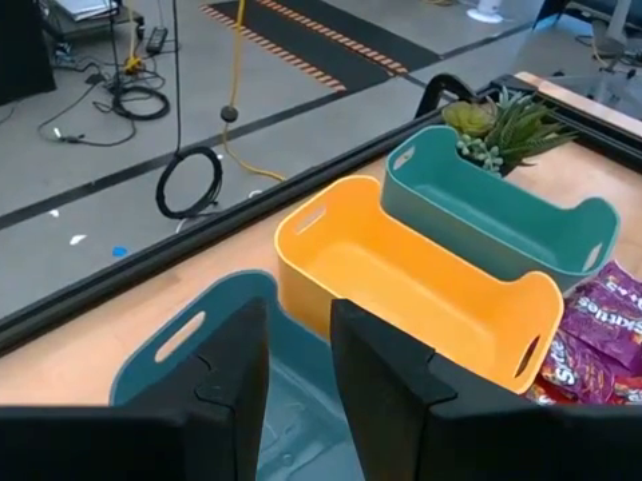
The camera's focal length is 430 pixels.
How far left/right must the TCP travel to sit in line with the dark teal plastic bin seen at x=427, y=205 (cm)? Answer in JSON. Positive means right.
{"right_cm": 13.4}
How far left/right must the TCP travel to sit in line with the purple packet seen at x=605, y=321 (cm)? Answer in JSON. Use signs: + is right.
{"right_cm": 30.0}
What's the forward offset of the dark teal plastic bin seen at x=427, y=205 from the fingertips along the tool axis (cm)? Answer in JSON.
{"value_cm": 28.1}
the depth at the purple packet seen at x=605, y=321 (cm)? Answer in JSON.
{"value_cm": 39.2}
